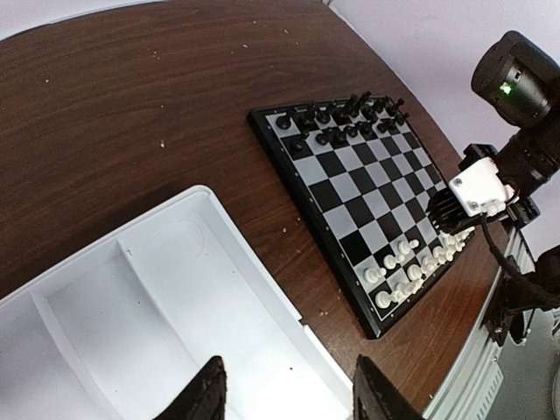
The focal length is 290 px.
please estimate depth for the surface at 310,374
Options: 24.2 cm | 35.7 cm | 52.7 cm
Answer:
24.2 cm
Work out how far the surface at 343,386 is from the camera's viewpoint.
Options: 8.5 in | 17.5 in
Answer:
8.5 in
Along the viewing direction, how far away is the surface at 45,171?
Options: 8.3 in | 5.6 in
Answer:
8.3 in
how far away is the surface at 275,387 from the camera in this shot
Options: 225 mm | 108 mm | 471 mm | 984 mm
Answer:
225 mm
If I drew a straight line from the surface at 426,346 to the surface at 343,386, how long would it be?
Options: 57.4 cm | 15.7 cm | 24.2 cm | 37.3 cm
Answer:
15.7 cm
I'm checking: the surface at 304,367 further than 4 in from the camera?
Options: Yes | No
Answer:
Yes
